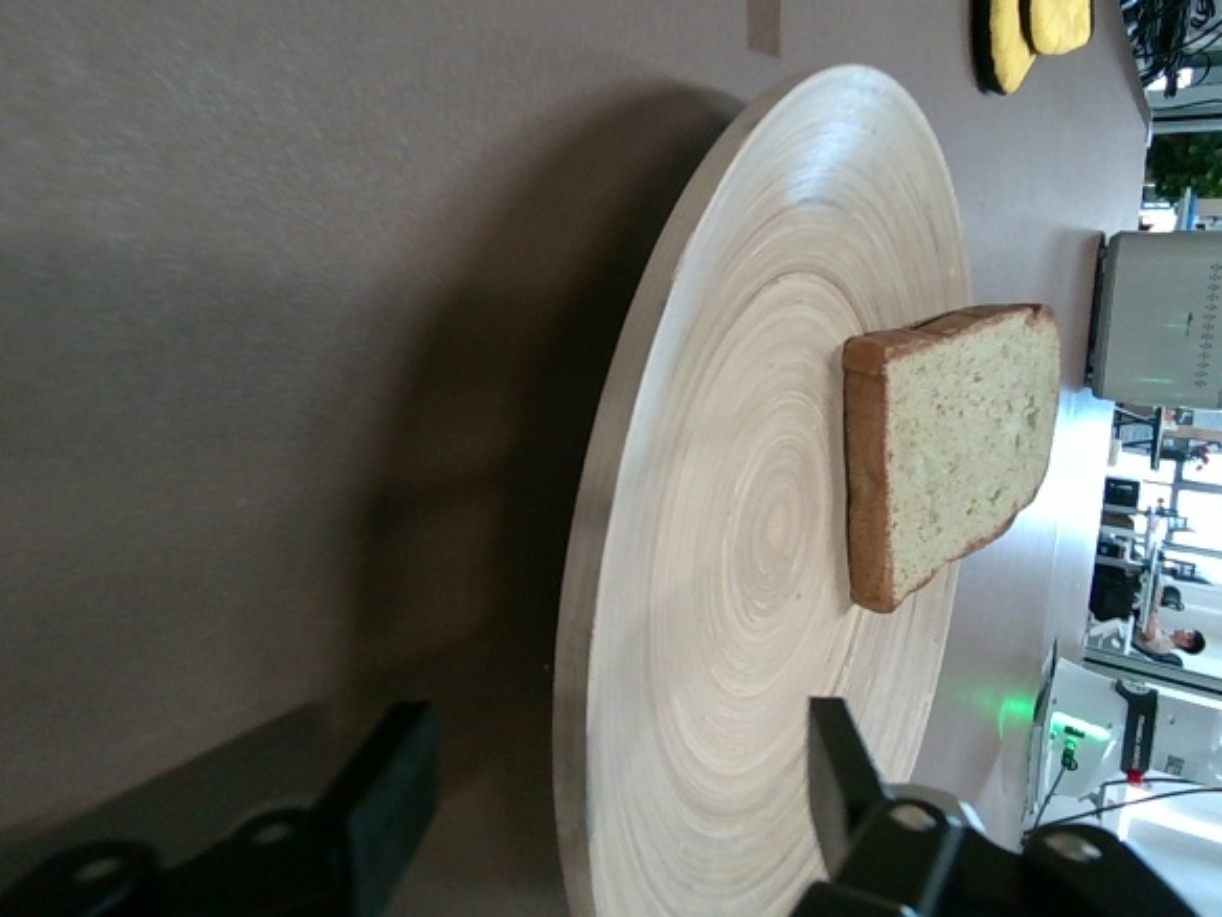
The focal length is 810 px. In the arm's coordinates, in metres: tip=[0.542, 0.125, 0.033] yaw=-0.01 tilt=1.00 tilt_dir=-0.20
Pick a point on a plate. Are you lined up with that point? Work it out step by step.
Plate: at (771, 541)
Spot straight below the gripper: (479, 673)
Gap right in the picture ≈ 0.128 m
Gap up in the picture ≈ -0.010 m, ignoring height (the point only appears above the landing spot because of the viewpoint)
Picture right, in the arm's axes = (cos(yaw), sin(yaw)) = (cos(-0.01), sin(-0.01)) = (1.000, -0.010)
Picture up, in the arm's axes = (-sin(yaw), cos(yaw)) = (0.010, 1.000)
Move = gap right * picture right + gap up * picture up = 0.128 * (1.000, -0.010) + (-0.010) * (0.010, 1.000) = (0.128, -0.011) m
New position = tip + move = (0.542, 0.125) + (0.128, -0.011) = (0.670, 0.114) m
Distance to move = sqrt(0.128^2 + (-0.011)^2) = 0.128 m
Lined up (within 0.02 m)? 0.128 >= 0.02, so no
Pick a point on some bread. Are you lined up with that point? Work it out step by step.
Bread: at (948, 449)
Spot straight below the gripper: (479, 673)
Gap right in the picture ≈ 0.229 m
Gap up in the picture ≈ 0.003 m
Picture right, in the arm's axes = (cos(yaw), sin(yaw)) = (cos(-0.01), sin(-0.01)) = (1.000, -0.010)
Picture up, in the arm's axes = (-sin(yaw), cos(yaw)) = (0.010, 1.000)
Move = gap right * picture right + gap up * picture up = 0.229 * (1.000, -0.010) + 0.003 * (0.010, 1.000) = (0.229, 0.001) m
New position = tip + move = (0.542, 0.125) + (0.229, 0.001) = (0.771, 0.126) m
Distance to move = sqrt(0.229^2 + 0.001^2) = 0.229 m
Lined up (within 0.02 m)? 0.229 >= 0.02, so no
